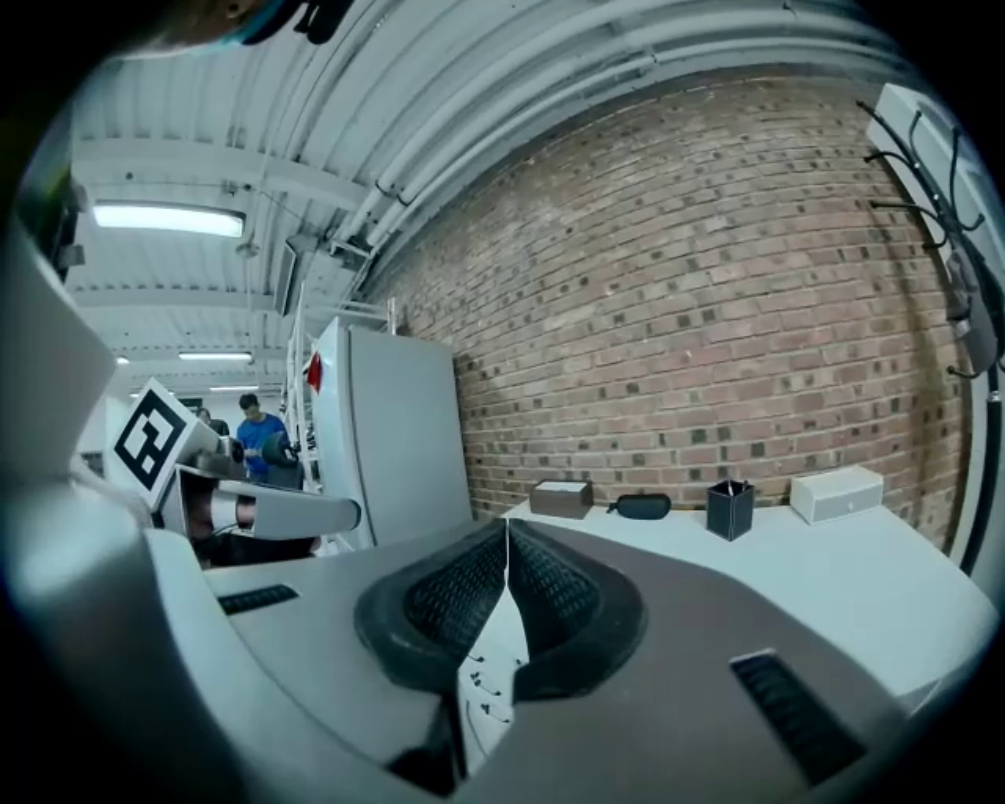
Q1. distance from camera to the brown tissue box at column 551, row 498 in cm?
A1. It's roughly 76.9 cm from the lens.

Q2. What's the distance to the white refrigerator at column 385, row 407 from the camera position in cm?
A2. 82.4 cm or so.

